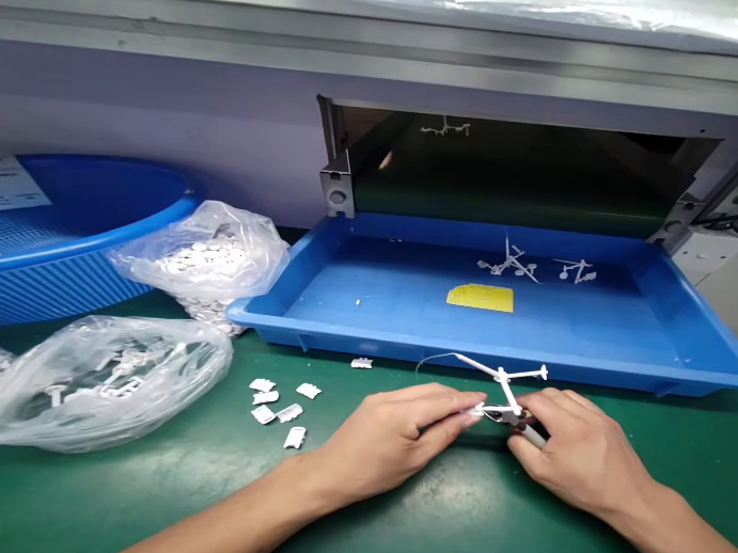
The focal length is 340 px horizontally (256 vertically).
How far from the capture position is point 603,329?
1.367 feet

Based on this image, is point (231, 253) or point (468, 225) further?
point (468, 225)

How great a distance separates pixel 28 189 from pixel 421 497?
2.620ft

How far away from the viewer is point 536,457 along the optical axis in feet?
0.764

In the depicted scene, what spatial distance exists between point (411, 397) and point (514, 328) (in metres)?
0.247

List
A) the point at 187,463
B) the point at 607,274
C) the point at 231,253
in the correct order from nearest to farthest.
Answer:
the point at 187,463 → the point at 231,253 → the point at 607,274

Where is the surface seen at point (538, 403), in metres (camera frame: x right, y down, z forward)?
(0.143, 0.143, 0.255)

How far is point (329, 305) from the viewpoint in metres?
0.492

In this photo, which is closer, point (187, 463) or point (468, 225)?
point (187, 463)

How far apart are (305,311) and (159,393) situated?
19.1 cm

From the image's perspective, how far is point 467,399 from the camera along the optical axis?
24.3 cm

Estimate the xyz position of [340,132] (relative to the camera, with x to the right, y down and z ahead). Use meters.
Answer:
(-0.037, -0.304, 0.598)

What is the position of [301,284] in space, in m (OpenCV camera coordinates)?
(-0.091, 0.017, 0.512)

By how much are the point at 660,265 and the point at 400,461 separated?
54.4 centimetres

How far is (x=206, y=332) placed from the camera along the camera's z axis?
0.420 m

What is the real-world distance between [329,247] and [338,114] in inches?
10.58

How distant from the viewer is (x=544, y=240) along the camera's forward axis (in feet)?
2.139

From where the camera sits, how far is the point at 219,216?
44.4cm

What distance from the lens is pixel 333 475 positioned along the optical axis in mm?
218

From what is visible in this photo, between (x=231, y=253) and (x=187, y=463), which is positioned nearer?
(x=187, y=463)

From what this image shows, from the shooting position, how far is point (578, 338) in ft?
1.322

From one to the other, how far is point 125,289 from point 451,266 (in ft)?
1.468

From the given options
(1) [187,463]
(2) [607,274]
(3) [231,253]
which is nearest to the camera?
(1) [187,463]
